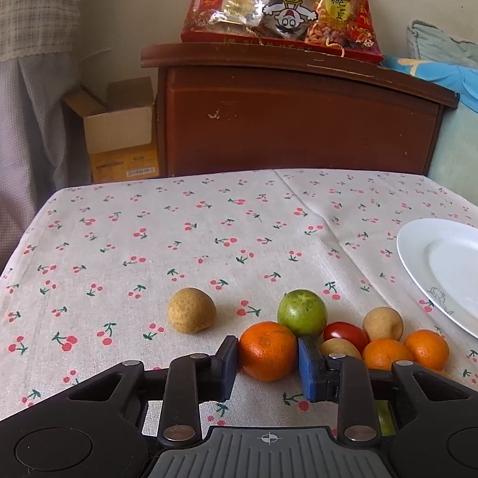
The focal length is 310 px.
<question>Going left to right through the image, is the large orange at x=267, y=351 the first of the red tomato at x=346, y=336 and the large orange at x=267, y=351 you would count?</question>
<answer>yes</answer>
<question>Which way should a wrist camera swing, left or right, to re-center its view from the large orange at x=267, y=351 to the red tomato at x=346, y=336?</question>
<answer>right</answer>
